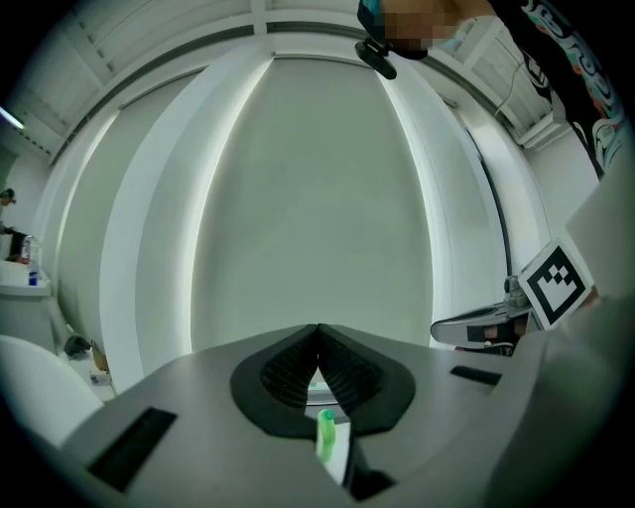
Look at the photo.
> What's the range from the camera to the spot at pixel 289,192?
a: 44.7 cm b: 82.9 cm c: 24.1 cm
a
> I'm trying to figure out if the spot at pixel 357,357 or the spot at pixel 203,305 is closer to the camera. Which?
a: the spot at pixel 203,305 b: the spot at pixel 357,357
b
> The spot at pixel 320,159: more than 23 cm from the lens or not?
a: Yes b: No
a
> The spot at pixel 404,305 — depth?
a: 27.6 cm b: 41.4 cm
b
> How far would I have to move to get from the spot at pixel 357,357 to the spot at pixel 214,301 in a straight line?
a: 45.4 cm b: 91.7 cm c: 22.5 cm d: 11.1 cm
a
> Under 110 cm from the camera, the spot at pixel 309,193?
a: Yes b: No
a
